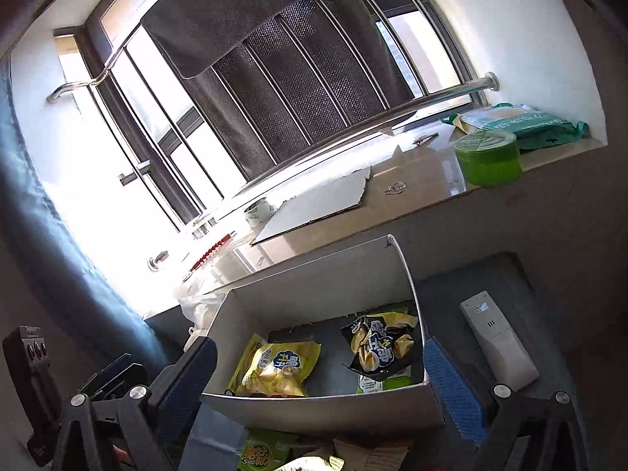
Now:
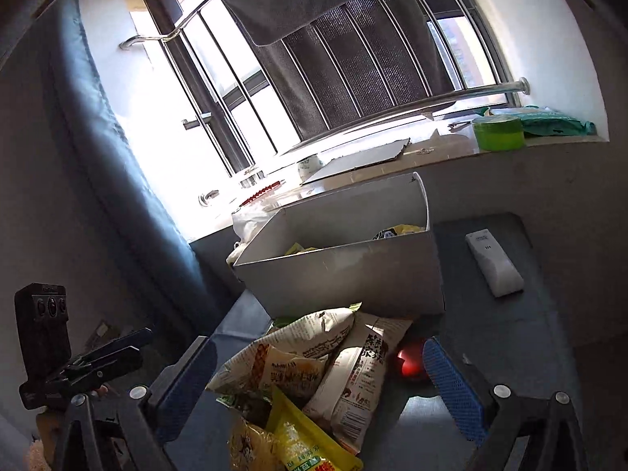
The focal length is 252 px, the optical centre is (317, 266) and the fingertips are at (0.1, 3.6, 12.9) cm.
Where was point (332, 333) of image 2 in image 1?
out of view
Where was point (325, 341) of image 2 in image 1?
out of view
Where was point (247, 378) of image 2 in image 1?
out of view
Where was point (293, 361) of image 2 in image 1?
out of view
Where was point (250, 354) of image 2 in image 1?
out of view
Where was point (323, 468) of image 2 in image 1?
out of view
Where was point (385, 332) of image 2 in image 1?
out of view
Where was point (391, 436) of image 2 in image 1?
out of view
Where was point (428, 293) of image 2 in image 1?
[424, 419]
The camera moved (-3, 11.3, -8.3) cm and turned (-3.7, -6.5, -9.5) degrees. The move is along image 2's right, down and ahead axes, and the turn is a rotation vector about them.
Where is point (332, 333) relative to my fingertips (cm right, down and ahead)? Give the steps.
Same point in image 1: out of view, so can't triangulate
Depth by eye ≈ 25.0 cm
Right of the camera ≈ 1.6 cm
Down from the camera ≈ 6.8 cm
Offset = (right, down, depth) − fingertips = (1.6, 6.8, 25.0) − (0.1, 3.6, 12.9) = (1.5, 3.2, 12.1) cm
Between the fingers? no
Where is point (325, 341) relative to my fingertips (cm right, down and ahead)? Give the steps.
Same point in image 1: out of view, so can't triangulate
Depth by eye ≈ 24.9 cm
Right of the camera ≈ 0.8 cm
Down from the camera ≈ 7.6 cm
Offset = (right, down, depth) − fingertips = (0.8, 7.6, 24.9) − (0.1, 3.6, 12.9) = (0.7, 4.0, 12.0) cm
Between the fingers? no
